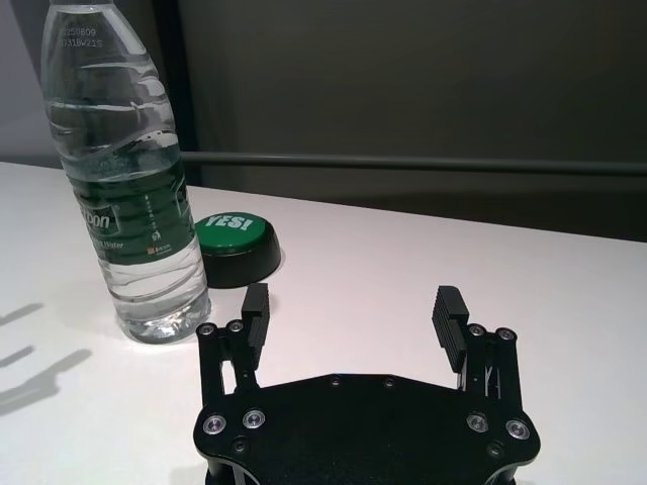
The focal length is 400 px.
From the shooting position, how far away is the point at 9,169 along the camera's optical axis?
58.8cm

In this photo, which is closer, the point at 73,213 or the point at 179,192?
the point at 179,192

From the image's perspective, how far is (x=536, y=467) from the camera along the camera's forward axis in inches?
7.87

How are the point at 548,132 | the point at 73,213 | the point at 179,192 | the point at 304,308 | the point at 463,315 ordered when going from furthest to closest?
the point at 548,132
the point at 73,213
the point at 304,308
the point at 179,192
the point at 463,315

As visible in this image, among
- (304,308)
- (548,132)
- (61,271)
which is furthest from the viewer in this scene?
(548,132)

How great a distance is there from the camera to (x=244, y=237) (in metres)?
0.337

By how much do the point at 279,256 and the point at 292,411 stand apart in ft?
0.872

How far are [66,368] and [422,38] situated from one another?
2.518 ft

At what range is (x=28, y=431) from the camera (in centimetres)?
22.1

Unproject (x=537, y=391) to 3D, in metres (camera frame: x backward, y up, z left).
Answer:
(-0.239, -0.088, -0.128)

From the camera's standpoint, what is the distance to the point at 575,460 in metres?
0.203

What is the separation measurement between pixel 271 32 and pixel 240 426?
844 mm

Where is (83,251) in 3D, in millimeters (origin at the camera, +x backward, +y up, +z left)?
(-387, -4, 237)

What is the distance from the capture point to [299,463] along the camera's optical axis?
0.091m

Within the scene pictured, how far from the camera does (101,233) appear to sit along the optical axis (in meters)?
0.229

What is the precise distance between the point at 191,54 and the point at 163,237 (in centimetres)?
75.7

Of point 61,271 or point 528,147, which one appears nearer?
point 61,271

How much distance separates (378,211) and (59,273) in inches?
12.61

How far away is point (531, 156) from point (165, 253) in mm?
808

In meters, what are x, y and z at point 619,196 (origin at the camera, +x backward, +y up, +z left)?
(-0.839, 0.107, -0.625)

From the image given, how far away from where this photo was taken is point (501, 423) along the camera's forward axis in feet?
0.339

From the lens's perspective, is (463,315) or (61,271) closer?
(463,315)

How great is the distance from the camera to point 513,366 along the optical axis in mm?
132
